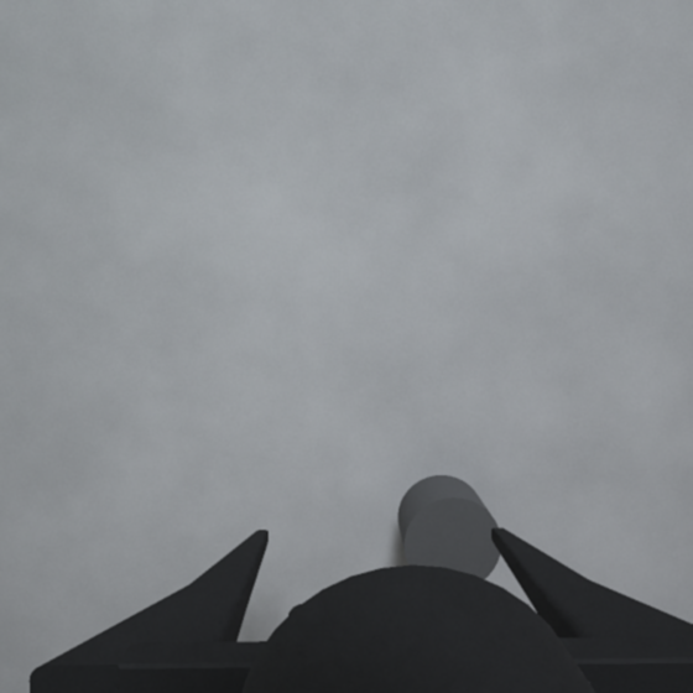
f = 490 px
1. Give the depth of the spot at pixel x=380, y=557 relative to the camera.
Measured from the camera, the spot at pixel x=380, y=557 is 8.7 in away.
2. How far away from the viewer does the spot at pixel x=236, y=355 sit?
Looking through the camera, the spot at pixel x=236, y=355 is about 8.5 in away.
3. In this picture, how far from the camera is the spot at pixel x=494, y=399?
The range from the camera to the spot at pixel x=494, y=399 is 8.5 in.
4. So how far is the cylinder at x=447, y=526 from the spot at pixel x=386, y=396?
The segment joining the cylinder at x=447, y=526 and the spot at pixel x=386, y=396 has a length of 2.3 in.
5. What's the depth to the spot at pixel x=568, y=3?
From where the picture was taken, the spot at pixel x=568, y=3 is about 8.0 in away.
